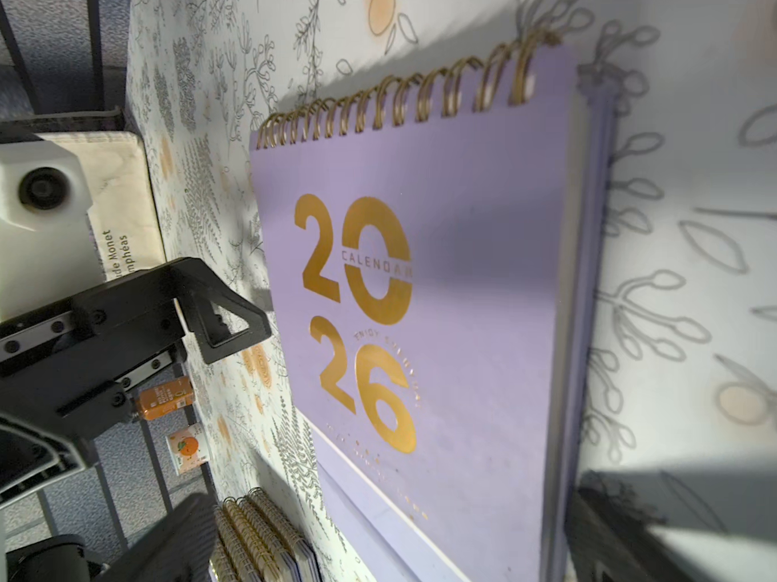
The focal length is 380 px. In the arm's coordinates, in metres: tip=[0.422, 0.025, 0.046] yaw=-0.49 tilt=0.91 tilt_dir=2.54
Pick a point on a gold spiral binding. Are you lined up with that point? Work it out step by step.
Gold spiral binding: pixel (276, 133)
Going straight down, the gripper lands at: (464, 459)
Offset right in the picture ≈ -0.099 m
Offset up in the picture ≈ 0.082 m
Picture right, in the arm's axes = (cos(yaw), sin(yaw)) = (cos(-0.49), sin(-0.49)) = (0.882, -0.471)
Picture up, in the arm's axes = (-sin(yaw), cos(yaw)) = (0.471, 0.882)
Move = offset right × picture right + offset up × picture up = -0.099 × (0.882, -0.471) + 0.082 × (0.471, 0.882) = (-0.049, 0.119) m
Goal = tip + move = (0.422, 0.025) + (-0.049, 0.119) = (0.373, 0.144) m
Distance to move = √((-0.049)² + 0.119²) = 0.129 m
Lined up (within 0.02 m)? 0.129 ≥ 0.02, so no
